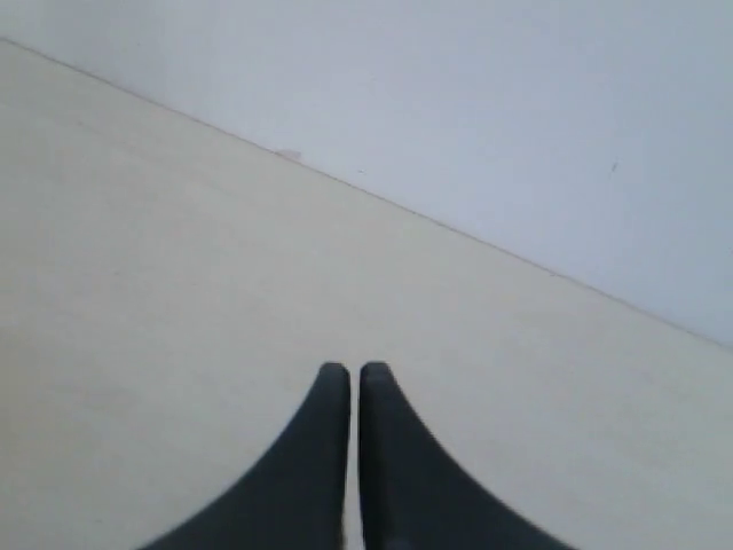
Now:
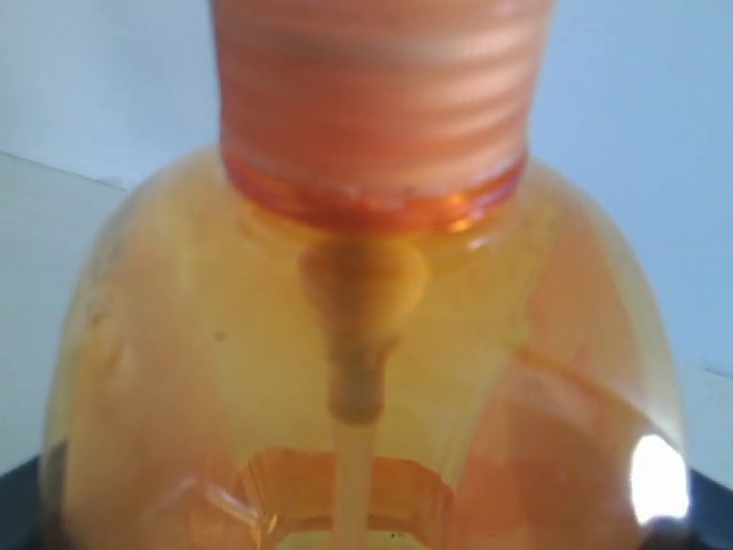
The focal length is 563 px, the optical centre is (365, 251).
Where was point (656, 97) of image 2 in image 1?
out of view
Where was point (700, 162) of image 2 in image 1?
out of view
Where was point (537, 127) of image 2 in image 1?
out of view
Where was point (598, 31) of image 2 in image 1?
out of view
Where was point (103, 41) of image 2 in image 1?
out of view
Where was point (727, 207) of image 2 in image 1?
out of view
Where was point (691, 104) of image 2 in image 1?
out of view
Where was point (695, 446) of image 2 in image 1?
out of view
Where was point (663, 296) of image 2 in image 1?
out of view
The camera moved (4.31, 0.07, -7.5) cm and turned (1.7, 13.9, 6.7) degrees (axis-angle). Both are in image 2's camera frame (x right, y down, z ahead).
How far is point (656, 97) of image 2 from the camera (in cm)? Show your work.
Same point in image 1: out of view, so can't triangulate
Estimated depth ~ 37.8 cm
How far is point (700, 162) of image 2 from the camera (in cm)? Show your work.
Same point in image 1: out of view, so can't triangulate
Estimated depth ~ 40.9 cm
